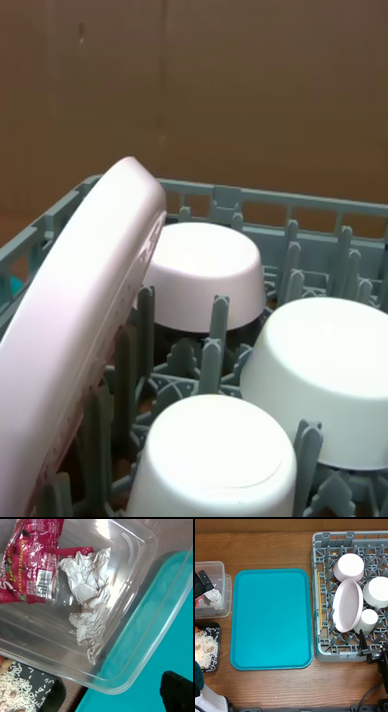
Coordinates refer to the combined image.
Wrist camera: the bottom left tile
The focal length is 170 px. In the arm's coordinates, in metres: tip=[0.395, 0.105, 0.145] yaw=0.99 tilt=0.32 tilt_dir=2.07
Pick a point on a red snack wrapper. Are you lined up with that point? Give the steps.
Red snack wrapper: pixel (30, 562)
Spot straight below the gripper: (61, 622)
Offset right in the image ≈ -0.037 m
Offset up in the image ≈ 0.074 m
Image right, in the arm's axes = (cos(yaw), sin(yaw)) = (cos(0.99), sin(0.99)) = (0.549, 0.836)
Image up, in the arm's axes = (-sin(yaw), cos(yaw)) = (-0.836, 0.549)
Move = offset right × image right + offset up × image up = -0.037 × (0.549, 0.836) + 0.074 × (-0.836, 0.549) = (-0.082, 0.010) m
Goal = tip + move = (0.395, 0.105) + (-0.082, 0.010) = (0.313, 0.115) m
Length of the move = √((-0.082)² + 0.010²) = 0.083 m
Lined up (within 0.02 m)? 0.083 ≥ 0.02, so no
